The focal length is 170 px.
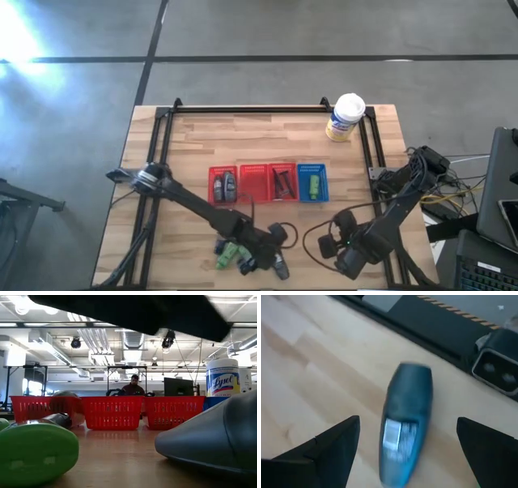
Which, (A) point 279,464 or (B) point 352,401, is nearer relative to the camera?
(A) point 279,464

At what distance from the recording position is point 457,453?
0.526 ft

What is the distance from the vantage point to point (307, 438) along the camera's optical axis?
7.91 inches

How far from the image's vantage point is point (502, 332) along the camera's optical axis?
13.1 centimetres

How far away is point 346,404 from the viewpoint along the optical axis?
205 mm

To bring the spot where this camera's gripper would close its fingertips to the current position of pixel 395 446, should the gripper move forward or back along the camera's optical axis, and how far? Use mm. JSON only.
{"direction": "forward", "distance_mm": 36}

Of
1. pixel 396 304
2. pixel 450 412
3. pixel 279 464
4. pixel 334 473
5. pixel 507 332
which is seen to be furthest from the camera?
pixel 396 304

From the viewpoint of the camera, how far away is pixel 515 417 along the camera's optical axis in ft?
0.523

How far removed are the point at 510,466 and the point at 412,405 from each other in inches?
3.38

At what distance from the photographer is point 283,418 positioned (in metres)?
0.219

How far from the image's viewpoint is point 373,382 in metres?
0.206

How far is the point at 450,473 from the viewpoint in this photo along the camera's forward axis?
0.156 m

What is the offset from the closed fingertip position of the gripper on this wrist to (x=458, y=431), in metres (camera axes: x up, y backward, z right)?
(-0.005, 0.003, 0.030)

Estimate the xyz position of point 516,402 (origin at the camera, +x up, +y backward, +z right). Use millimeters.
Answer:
(-11, -162, 122)

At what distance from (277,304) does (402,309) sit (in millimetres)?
226

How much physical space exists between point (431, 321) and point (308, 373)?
17.2 centimetres

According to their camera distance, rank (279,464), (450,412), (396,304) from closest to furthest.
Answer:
(279,464) → (450,412) → (396,304)

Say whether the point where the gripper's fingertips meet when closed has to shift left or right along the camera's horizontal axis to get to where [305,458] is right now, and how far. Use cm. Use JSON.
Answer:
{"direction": "left", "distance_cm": 4.1}

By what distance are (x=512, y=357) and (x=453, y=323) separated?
9.8 centimetres

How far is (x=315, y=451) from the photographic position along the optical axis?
63 mm

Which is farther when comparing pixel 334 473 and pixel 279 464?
pixel 334 473

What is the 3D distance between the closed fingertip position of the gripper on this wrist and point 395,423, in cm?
3.7

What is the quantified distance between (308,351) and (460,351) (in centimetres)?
20.1

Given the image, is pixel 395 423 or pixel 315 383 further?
pixel 315 383

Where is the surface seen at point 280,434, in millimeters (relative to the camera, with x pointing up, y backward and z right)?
(-52, -211, -132)

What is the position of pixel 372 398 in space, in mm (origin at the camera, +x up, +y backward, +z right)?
(-8, -200, -19)

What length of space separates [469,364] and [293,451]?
0.560 ft
